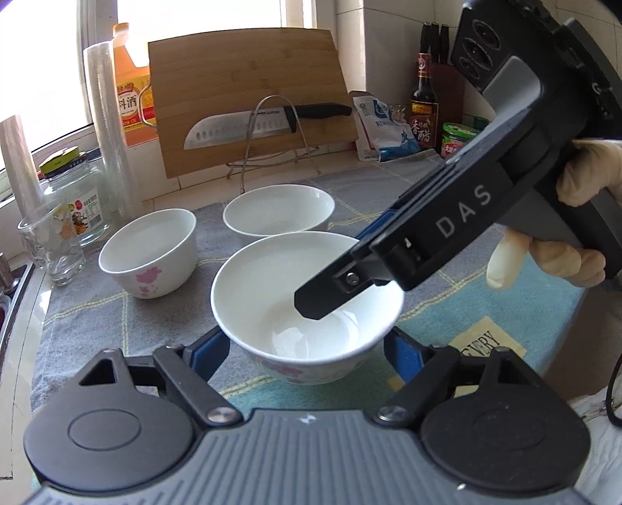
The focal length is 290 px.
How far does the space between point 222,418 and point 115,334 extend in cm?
23.0

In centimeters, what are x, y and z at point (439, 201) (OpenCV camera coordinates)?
(3.8, -1.7, 7.5)

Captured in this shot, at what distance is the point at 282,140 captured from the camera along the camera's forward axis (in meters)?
0.454

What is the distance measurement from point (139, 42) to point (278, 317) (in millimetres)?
527

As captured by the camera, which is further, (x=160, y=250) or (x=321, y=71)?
(x=321, y=71)

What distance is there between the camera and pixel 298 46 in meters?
0.434

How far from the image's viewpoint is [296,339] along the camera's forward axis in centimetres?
16.8

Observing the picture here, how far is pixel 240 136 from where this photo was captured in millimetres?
422

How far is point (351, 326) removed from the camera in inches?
6.70

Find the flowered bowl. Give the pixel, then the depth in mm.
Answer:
(150, 251), 293 mm

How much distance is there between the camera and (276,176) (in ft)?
1.647

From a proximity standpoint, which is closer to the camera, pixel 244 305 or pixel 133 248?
pixel 244 305

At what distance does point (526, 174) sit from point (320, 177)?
430mm

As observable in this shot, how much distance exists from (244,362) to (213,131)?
0.355 m

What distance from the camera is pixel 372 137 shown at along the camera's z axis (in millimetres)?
551

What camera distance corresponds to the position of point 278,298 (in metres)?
0.186

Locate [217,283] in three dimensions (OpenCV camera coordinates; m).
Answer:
(-0.050, 0.013, 0.154)

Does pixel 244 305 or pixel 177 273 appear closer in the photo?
pixel 244 305
